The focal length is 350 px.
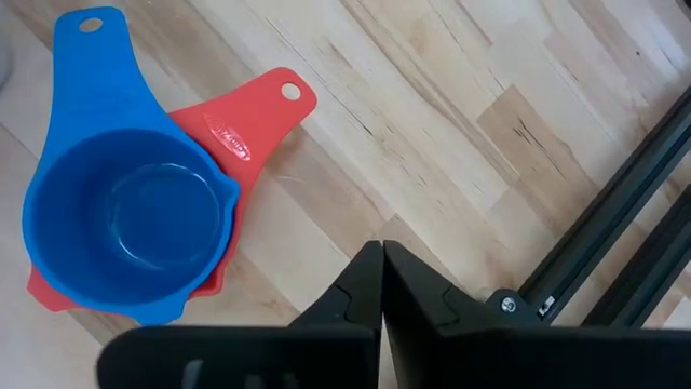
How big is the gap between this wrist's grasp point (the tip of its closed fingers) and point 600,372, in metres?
0.075

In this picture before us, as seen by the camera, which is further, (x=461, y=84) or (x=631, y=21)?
(x=631, y=21)

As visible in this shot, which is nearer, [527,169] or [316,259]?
[316,259]

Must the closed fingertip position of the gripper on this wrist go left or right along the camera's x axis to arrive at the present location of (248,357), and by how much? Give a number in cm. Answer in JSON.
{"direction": "left", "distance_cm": 2.1}

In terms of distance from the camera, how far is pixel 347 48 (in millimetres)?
232

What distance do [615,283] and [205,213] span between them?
0.289 metres

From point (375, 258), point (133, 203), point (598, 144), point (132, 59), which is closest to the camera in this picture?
point (375, 258)

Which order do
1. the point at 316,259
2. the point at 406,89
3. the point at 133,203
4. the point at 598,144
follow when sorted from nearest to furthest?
the point at 133,203 → the point at 316,259 → the point at 406,89 → the point at 598,144

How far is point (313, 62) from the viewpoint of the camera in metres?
0.227

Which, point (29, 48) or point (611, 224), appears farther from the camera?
point (611, 224)

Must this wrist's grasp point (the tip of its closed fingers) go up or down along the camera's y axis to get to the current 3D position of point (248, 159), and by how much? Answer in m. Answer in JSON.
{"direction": "up", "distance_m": 0.036}

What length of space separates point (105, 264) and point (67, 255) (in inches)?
0.82

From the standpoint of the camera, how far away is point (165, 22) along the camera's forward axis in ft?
0.685

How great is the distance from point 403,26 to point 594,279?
9.03 inches

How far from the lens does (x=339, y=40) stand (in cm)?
23.1

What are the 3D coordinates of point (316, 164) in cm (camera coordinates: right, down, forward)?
(-2.1, -2.0, 22.3)

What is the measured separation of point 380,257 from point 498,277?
185 mm

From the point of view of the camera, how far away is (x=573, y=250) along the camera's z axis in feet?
0.781

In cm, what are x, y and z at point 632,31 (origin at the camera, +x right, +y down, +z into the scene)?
(22.9, -13.4, 28.4)

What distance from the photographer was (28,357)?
183 millimetres

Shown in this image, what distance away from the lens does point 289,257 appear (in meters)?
0.215

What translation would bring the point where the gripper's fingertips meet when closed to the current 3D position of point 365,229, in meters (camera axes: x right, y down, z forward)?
(-0.001, 0.002, 0.117)

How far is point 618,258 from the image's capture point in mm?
264

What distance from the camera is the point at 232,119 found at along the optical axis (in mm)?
162

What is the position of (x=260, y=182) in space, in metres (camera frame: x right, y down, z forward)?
(-0.055, -0.009, 0.215)

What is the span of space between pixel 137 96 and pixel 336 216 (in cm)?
12.3

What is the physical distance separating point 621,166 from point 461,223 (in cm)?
14.6
